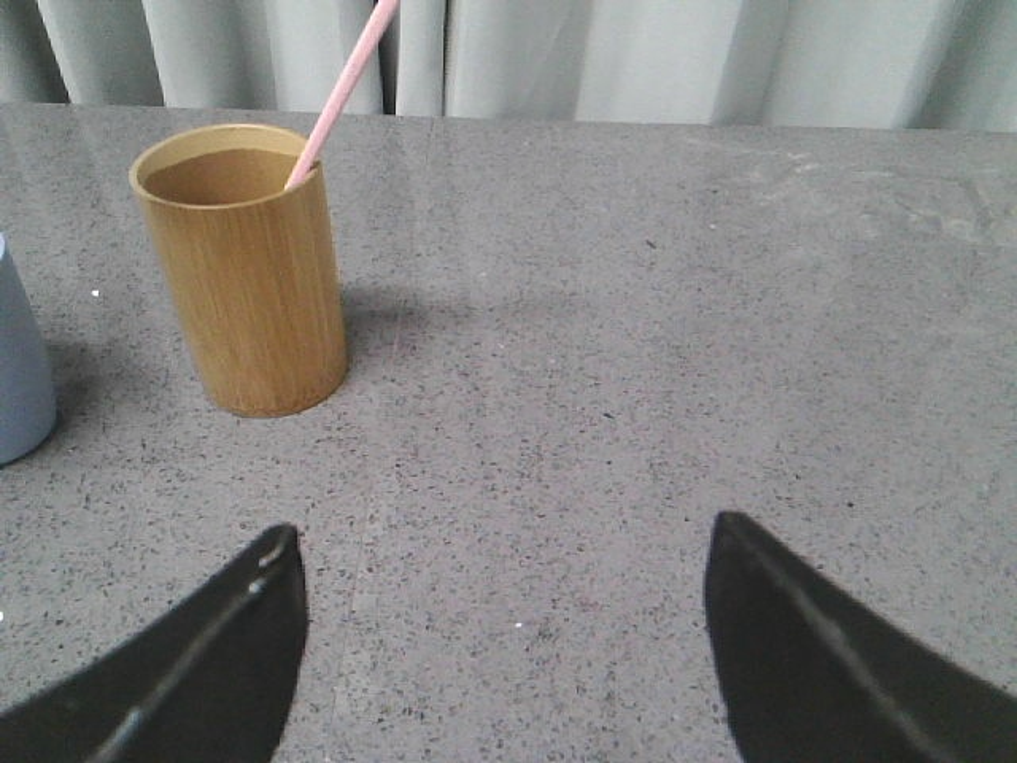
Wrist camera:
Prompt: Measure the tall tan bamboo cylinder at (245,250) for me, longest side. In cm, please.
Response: close to 14.6 cm

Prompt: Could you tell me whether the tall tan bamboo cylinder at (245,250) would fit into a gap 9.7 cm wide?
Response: yes

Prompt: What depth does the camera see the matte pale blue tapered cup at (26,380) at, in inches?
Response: The camera is 14.5 in from the matte pale blue tapered cup at (26,380).

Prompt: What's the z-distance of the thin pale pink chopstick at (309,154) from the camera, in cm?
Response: About 35.2 cm.

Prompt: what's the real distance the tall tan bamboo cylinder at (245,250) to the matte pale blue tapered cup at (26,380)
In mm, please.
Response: Straight line: 129 mm.

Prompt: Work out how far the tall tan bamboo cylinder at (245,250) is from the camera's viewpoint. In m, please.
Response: Somewhere near 0.341 m.

